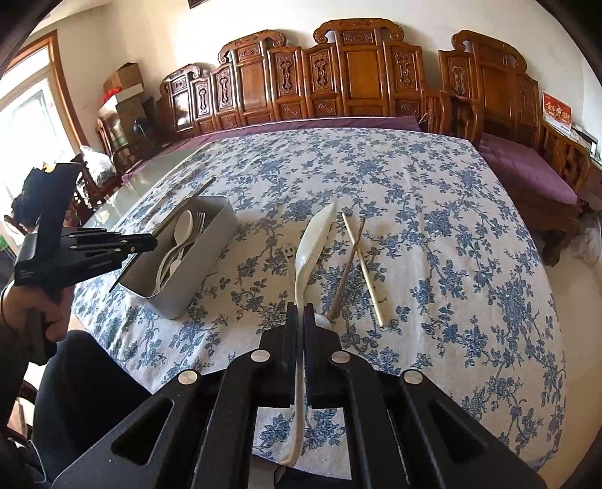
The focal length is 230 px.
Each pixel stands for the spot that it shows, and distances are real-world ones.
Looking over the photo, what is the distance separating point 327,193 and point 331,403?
0.382 metres

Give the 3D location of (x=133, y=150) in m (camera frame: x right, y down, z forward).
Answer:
(-1.404, -0.874, 1.445)

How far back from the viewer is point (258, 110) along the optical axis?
131.8 cm

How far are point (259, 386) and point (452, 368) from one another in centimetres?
20.9

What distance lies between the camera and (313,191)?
42.5cm

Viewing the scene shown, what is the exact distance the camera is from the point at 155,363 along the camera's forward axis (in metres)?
0.231

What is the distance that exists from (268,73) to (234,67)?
28.9 centimetres

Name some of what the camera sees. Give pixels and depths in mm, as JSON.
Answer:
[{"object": "white spoon", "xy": [310, 240], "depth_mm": 155}, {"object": "worktop", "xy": [432, 225], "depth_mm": 310}]

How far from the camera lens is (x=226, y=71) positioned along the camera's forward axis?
3.946 ft

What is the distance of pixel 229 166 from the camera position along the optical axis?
0.595m

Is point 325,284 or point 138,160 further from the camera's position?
point 138,160

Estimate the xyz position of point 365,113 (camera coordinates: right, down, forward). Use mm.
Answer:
(377, -807, 1114)

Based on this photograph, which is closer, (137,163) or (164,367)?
(164,367)

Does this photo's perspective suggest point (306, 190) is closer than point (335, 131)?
Yes

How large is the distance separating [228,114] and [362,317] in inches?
66.23

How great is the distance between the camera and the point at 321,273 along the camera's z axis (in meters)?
0.291

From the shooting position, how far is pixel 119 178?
1.441 m

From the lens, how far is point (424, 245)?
0.945ft
